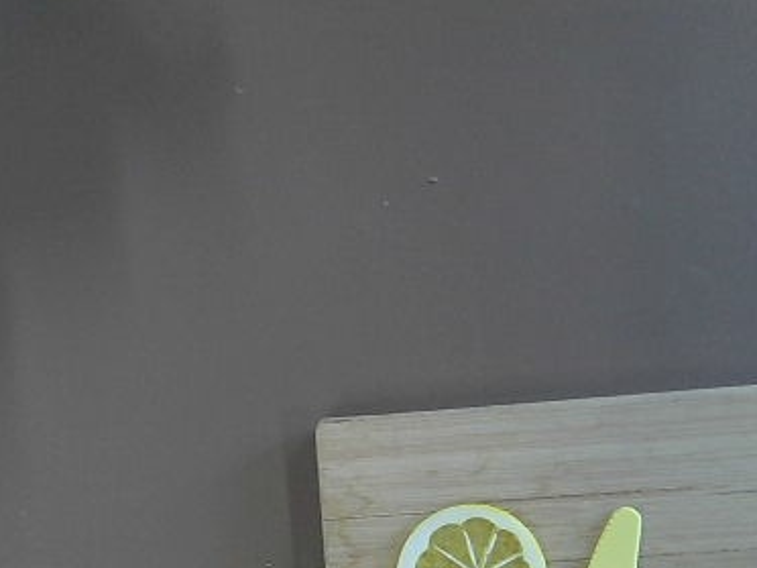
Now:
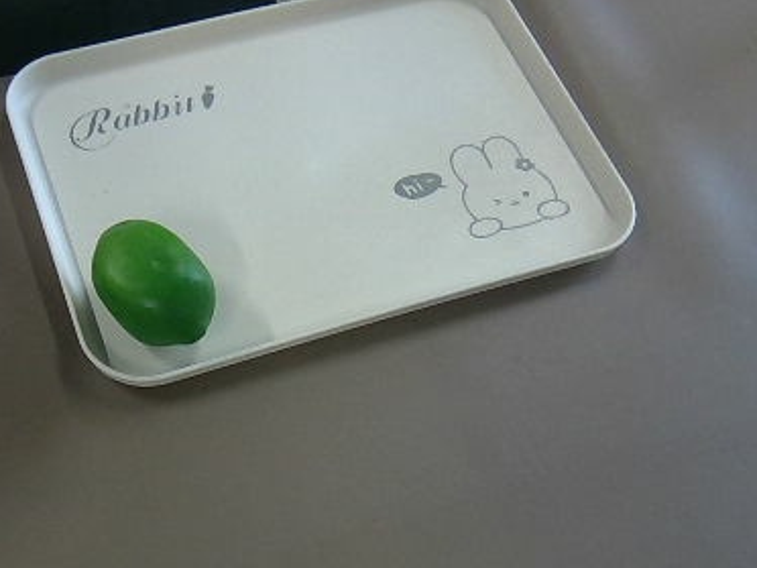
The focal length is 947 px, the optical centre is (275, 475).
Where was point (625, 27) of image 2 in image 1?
out of view
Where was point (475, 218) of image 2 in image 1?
out of view
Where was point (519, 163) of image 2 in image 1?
out of view
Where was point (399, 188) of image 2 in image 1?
out of view
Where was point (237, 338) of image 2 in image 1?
out of view
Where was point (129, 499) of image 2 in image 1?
out of view
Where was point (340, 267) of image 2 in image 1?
out of view
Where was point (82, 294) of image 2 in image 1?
out of view
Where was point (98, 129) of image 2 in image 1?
out of view
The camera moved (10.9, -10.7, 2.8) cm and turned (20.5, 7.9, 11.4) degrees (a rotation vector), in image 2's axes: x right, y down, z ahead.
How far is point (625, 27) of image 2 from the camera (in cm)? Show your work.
Same point in image 1: out of view, so can't triangulate
Depth ≈ 58.5 cm
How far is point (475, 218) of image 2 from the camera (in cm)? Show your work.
Same point in image 1: out of view, so can't triangulate
Depth ≈ 52.0 cm
